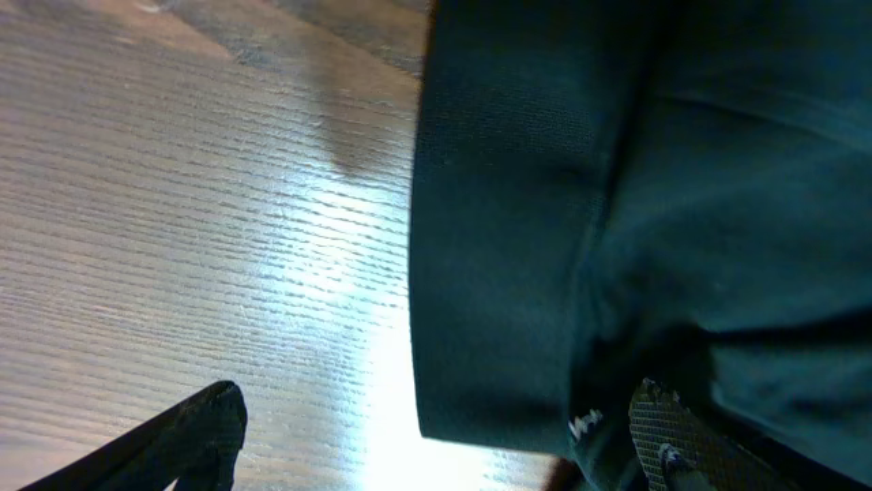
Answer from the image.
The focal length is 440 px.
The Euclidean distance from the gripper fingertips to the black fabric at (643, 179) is 10.4 centimetres.
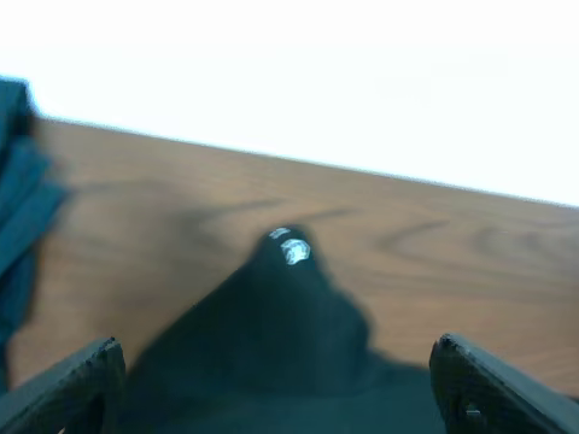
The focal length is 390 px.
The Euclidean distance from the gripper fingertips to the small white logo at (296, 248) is 24.8 centimetres.
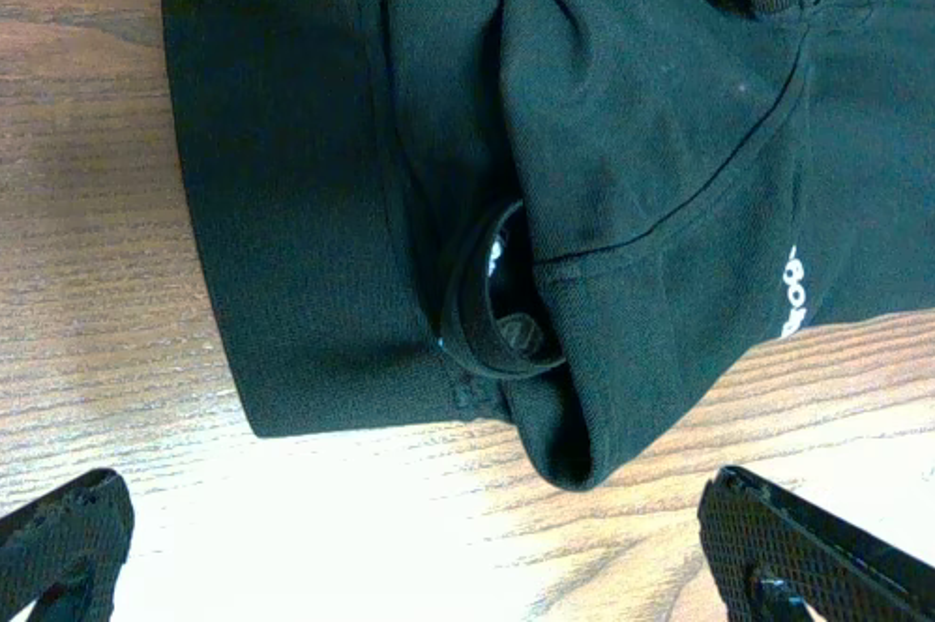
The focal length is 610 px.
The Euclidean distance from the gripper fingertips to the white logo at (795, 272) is 19.6 centimetres.
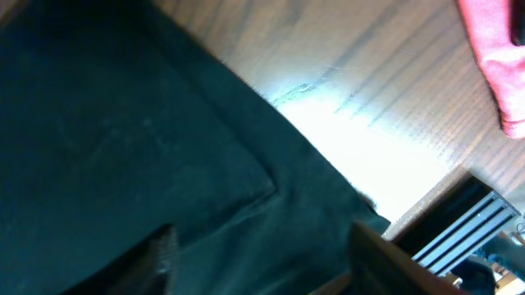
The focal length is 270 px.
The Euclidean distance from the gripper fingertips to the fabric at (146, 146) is 9.8 centimetres.
